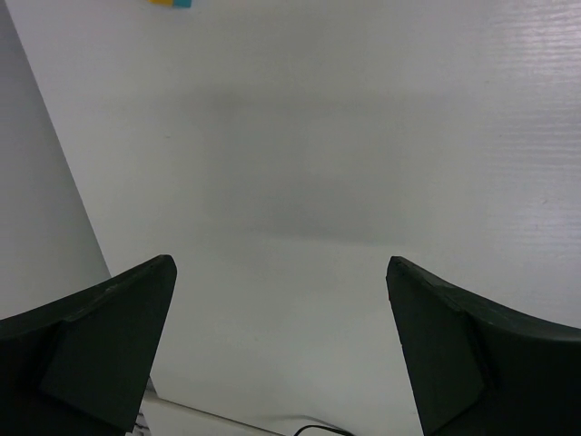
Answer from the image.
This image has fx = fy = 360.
Which is closer: pixel (67, 133), pixel (218, 133)? Tell me briefly. Pixel (218, 133) is the nearer one.
Quick one: how much further out is pixel (169, 104) than pixel (481, 222)? I need it in mm. Tell me briefly. 44 mm farther.
Judging by depth only, is pixel (265, 405) nearer to the viewer than pixel (336, 23)? no
Where along the depth axis is pixel (112, 412), counting from the camera? I need it in mm. Tell me briefly. Roughly 99 mm from the viewpoint.
